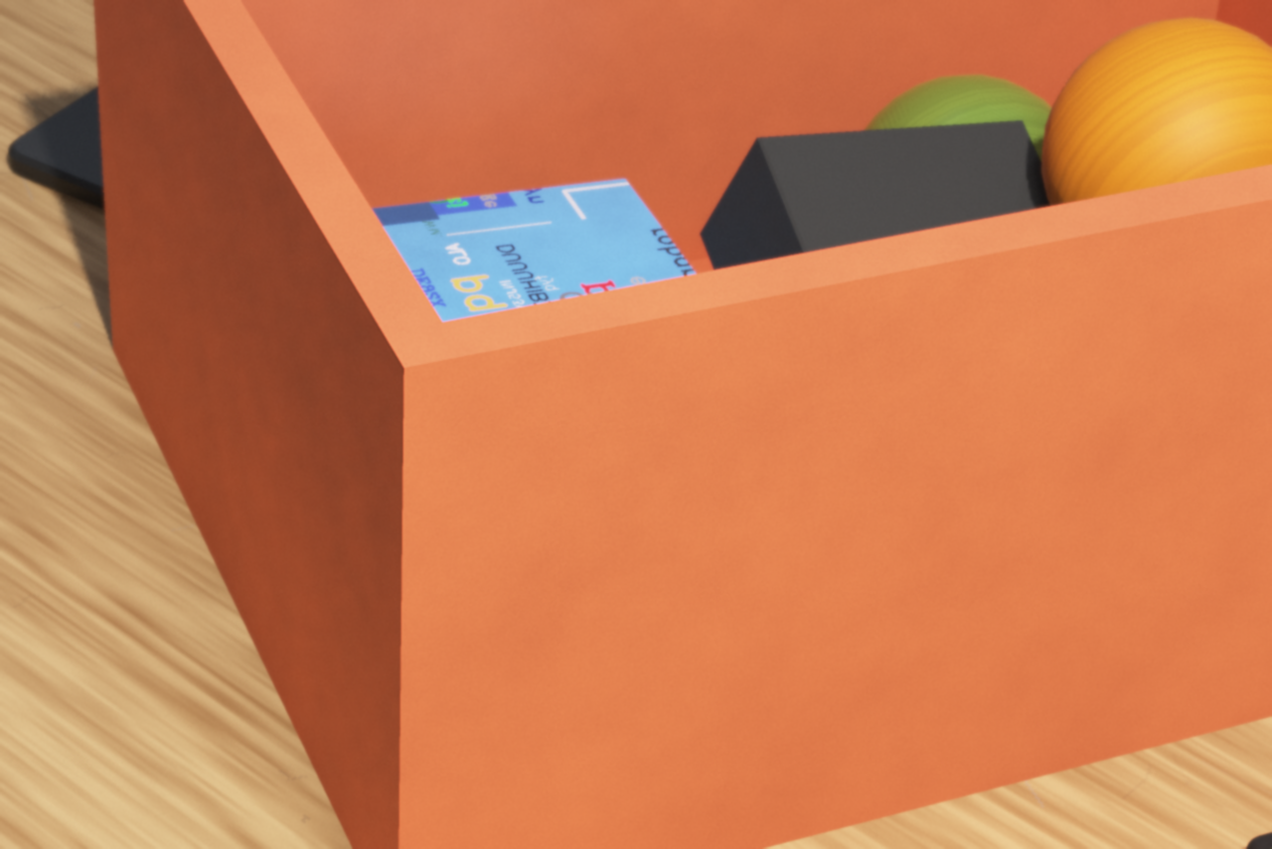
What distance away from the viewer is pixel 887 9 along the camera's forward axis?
972 millimetres

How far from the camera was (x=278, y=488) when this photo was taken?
2.569 ft

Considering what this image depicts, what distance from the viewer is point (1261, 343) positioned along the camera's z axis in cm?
75.6

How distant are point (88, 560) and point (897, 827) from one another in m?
0.237

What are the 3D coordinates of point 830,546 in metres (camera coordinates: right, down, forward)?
(0.045, 0.029, 0.738)

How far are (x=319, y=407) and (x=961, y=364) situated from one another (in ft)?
0.486

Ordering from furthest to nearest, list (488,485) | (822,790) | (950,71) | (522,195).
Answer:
(950,71) > (522,195) > (822,790) > (488,485)

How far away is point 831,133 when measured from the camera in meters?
0.859

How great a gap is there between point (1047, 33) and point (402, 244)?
0.241m

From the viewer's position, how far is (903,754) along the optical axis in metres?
0.792

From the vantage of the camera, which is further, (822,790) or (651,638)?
(822,790)

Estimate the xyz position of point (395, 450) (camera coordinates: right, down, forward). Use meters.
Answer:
(-0.052, 0.006, 0.677)

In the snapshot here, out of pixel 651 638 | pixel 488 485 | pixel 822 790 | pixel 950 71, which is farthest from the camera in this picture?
pixel 950 71

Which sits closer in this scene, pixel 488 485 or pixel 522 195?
pixel 488 485

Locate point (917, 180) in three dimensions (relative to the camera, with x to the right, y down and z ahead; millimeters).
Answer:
(77, -67, 860)

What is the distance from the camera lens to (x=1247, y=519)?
2.597 feet

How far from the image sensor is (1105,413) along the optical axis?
29.48 inches

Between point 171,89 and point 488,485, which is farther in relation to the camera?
point 171,89

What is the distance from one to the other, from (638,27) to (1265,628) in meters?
0.265

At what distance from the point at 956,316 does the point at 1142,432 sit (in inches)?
2.86

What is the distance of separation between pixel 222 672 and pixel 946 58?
317 millimetres

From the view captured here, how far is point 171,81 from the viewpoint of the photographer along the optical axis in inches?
31.77

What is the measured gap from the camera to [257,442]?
2.607 ft
